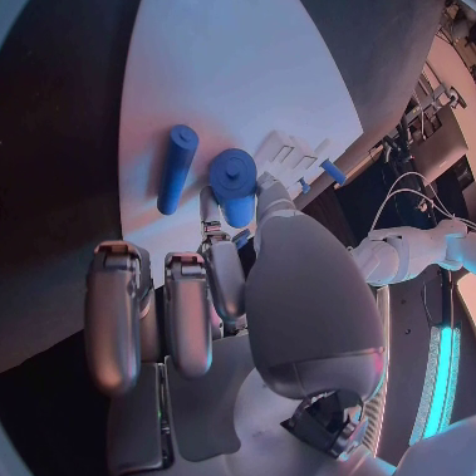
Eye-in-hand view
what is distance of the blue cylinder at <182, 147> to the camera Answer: Roughly 2.7 in
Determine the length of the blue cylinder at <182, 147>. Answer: Roughly 1.8 in
